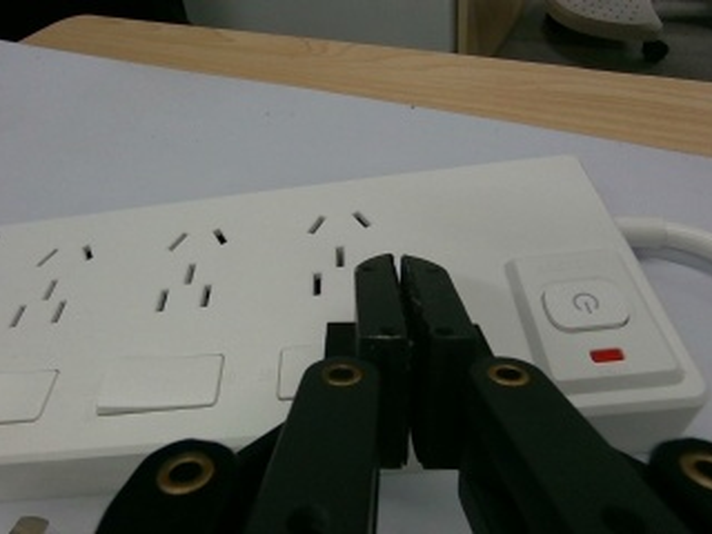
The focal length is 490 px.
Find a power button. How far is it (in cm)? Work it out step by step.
Location: (584, 303)
Opposite edges: (546, 308), (626, 301)
Span in the image = √((626 - 546)² + (308 - 301)²) = 80 px
Physical span ≈ 1.8 cm
Depth = focal length · physical span / span in the image = 490 · 1.8 / 80 = 11.0 cm
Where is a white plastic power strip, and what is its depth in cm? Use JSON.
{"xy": [105, 334], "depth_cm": 12.9}
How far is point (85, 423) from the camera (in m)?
0.11
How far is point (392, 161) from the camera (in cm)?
20.4
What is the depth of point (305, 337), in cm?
11.9
